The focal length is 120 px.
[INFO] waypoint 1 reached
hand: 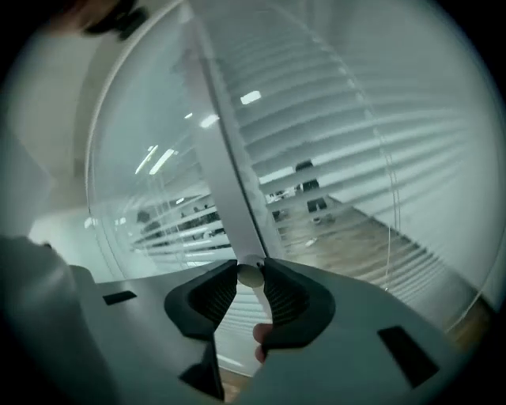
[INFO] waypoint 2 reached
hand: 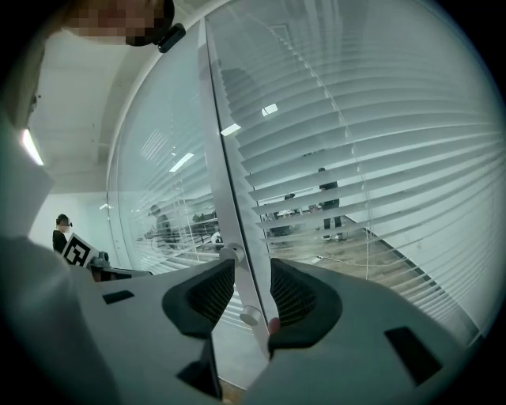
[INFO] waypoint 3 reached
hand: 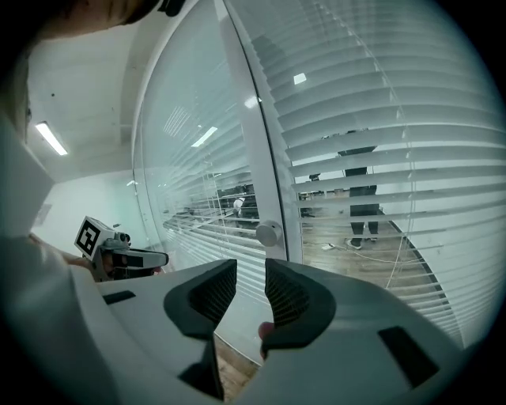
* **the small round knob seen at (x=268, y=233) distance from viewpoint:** 15.1 centimeters
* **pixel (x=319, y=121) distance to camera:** 11.0 centimeters
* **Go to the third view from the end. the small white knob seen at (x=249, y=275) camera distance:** 10.2 centimeters
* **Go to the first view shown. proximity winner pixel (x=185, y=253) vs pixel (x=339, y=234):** pixel (x=339, y=234)
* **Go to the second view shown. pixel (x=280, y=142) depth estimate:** 15.5 centimeters
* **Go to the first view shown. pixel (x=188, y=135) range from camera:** 15.3 centimeters
